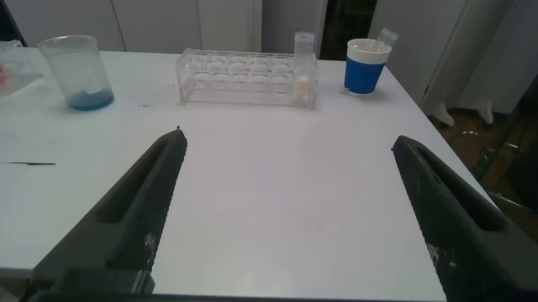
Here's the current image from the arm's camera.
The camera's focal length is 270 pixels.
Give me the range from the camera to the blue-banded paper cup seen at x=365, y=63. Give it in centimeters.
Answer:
About 47.8 centimeters.
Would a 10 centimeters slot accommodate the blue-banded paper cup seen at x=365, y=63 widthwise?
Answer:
Yes.
